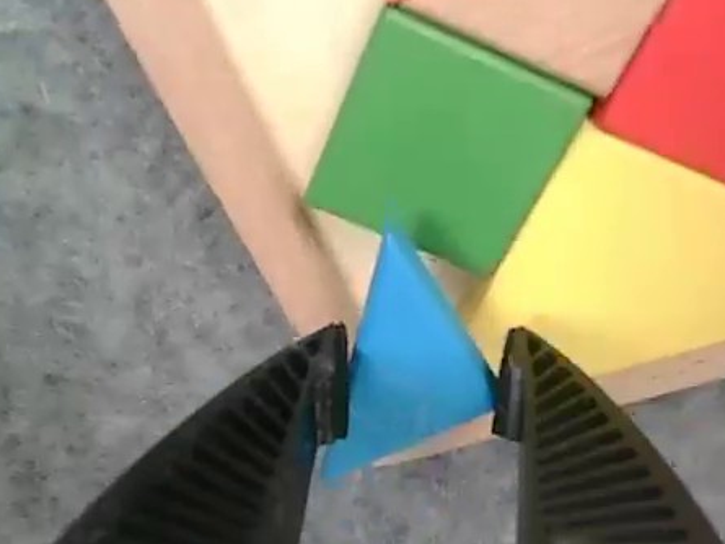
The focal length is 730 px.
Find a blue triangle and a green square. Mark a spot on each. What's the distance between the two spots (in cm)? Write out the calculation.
Blue triangle: pixel (421, 378), depth: about 11.9 cm
Green square: pixel (450, 136), depth: about 11.6 cm
Offset in the image plane: about 3.9 cm
Depth offset = 11.9 - 11.6 = 0.3 cm
Total distance = sqrt(offset in the image plane^2 + depth offset^2) = sqrt(3.9^2 + 0.3^2) = 3.9 cm
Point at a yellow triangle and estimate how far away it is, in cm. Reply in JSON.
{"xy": [642, 261], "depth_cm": 12.7}
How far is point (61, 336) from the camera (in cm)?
14.9
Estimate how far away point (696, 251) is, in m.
0.125
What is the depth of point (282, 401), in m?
0.105
